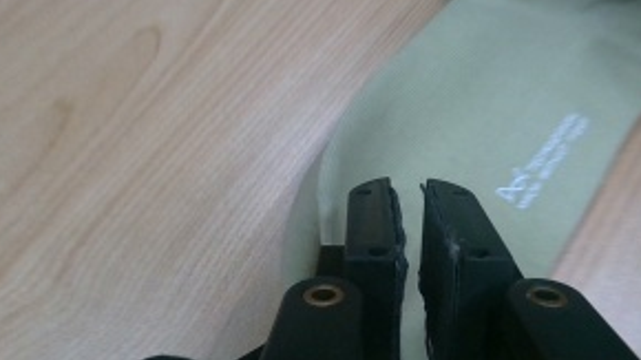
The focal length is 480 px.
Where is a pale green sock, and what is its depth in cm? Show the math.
Pixel: (500, 109)
Edge pixels: (399, 55), (587, 206)
Size in the image = sqrt((587 - 399)**2 + (206 - 55)**2) = 241 px
True size ~ 8.1 cm
Distance = focal length * true size / size in the image = 480 * 8.1 / 241 = 16.1 cm
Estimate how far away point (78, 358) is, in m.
0.13
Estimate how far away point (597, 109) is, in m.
0.17
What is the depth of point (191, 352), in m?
0.13
